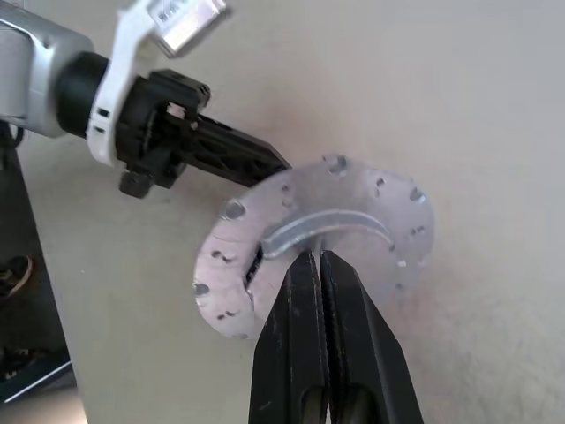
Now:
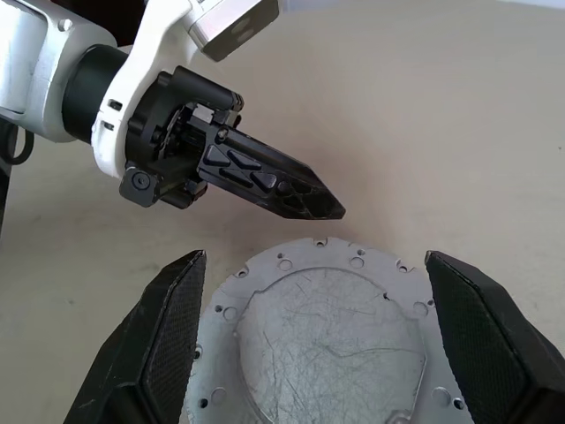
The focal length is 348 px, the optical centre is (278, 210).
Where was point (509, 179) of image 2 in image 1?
[436, 124]
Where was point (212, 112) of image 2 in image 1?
[183, 110]
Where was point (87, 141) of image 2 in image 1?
[80, 137]
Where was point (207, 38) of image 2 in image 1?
[172, 48]
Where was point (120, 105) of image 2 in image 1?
[107, 113]
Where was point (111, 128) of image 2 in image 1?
[102, 132]
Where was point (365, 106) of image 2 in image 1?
[317, 54]
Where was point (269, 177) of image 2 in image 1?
[236, 159]
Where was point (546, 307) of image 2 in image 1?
[447, 230]
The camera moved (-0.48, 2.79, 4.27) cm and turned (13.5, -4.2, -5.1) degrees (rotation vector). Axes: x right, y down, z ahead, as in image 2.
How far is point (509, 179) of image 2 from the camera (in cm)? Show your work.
In image 1: (436, 124)
Lens distortion: small
With the camera's turn undone = (436, 124) rotated by (-13.5, 4.2, 5.1) degrees = (467, 222)
Disparity in y = 222 - 179 = 43 px
Pixels from centre = 222 - 210 = 12 px
Depth = (focal length × move down - pixels from centre × move ahead) / disparity = (348 × 2.79 - 12 × 4.27) / 43 = (970.92 - 51.24) / 43 = 919.68 / 43 = 21.4 cm
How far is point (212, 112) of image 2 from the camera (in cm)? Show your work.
In image 1: (183, 110)
Lens distortion: small
With the camera's turn undone = (183, 110) rotated by (-13.5, 4.2, 5.1) degrees = (218, 189)
Disparity in y = 189 - 112 = 77 px
Pixels from centre = 189 - 210 = -21 px
Depth = (focal length × move down - pixels from centre × move ahead) / disparity = (348 × 2.79 - (-21) × 4.27) / 77 = (970.92 - (-89.67)) / 77 = 1060.59 / 77 = 13.8 cm
